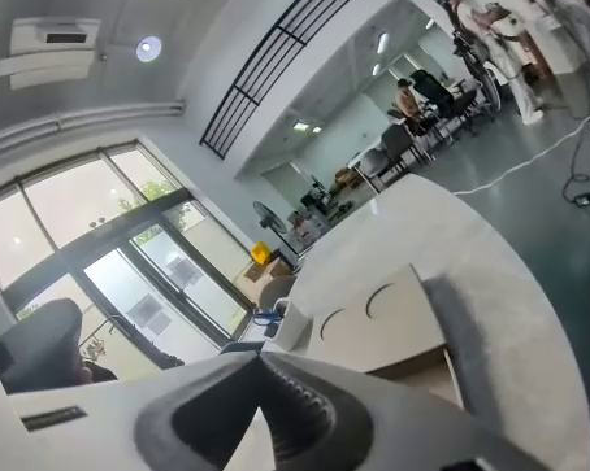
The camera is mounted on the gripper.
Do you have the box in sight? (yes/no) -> yes
